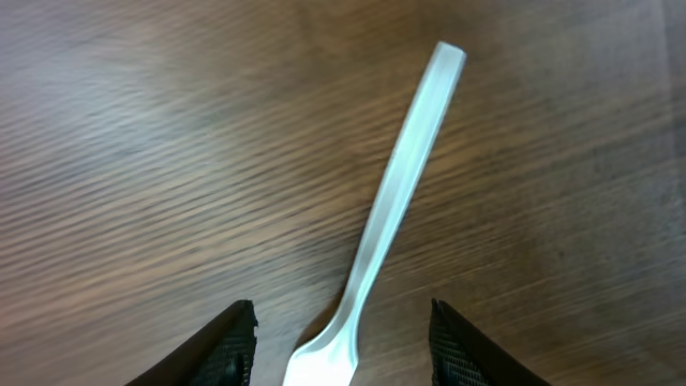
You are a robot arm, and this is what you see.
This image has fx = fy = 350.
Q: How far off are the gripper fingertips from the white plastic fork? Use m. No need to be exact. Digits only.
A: 0.05
